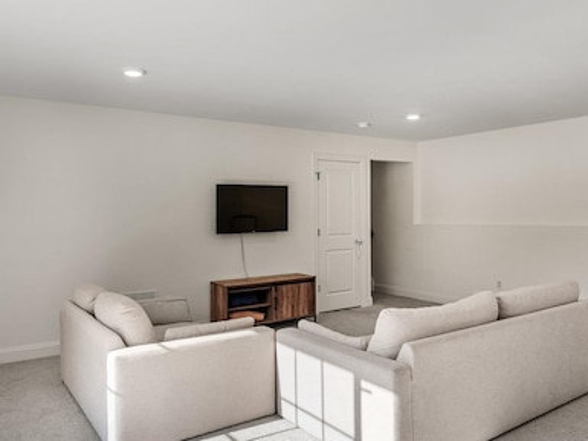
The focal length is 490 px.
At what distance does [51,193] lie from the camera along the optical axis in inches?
176

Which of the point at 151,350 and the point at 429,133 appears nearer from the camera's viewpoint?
the point at 151,350

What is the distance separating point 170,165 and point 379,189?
12.5 feet

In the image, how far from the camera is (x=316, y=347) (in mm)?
2780

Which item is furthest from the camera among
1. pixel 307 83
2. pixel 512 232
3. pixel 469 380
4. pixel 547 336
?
pixel 512 232

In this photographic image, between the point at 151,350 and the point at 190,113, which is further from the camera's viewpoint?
the point at 190,113

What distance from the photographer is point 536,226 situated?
19.0 ft

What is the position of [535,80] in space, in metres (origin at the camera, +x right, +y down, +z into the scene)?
(1.90, -1.10, 3.87)

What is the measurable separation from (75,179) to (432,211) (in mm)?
4830

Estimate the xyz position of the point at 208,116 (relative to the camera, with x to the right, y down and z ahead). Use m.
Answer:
(-0.90, -1.10, 5.21)

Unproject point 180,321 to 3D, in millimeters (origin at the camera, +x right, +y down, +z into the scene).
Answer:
(-915, 816, 3990)

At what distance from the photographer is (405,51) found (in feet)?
10.4

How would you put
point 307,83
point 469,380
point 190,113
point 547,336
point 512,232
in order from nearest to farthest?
point 469,380 < point 547,336 < point 307,83 < point 190,113 < point 512,232

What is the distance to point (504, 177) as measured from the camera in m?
6.24

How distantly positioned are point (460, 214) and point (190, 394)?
508 cm

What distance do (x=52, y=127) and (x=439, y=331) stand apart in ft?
12.4

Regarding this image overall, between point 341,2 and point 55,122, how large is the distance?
317cm

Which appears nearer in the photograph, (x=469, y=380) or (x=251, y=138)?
(x=469, y=380)

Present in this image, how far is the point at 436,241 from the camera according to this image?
697cm

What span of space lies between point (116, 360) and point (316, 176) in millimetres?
4051

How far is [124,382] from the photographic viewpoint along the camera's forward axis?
8.39 feet

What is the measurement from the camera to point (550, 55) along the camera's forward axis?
3265 millimetres

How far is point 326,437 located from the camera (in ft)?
8.95
